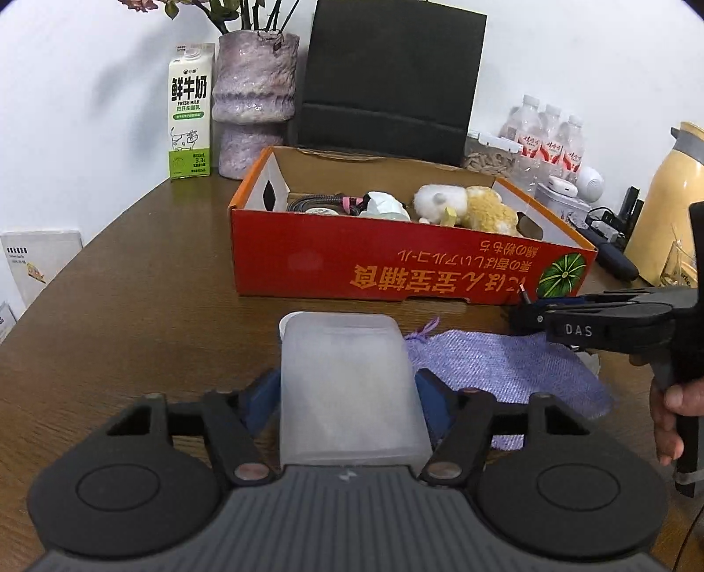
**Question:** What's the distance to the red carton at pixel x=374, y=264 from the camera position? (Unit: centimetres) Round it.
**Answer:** 23

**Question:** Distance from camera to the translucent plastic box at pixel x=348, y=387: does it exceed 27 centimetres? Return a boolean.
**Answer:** false

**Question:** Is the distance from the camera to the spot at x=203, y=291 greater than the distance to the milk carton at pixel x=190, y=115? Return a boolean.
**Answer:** false

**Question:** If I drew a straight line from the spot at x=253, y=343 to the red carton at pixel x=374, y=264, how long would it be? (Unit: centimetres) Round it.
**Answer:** 10

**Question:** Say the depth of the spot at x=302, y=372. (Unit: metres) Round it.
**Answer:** 0.13

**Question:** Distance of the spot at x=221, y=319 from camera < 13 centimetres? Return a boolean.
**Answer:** false

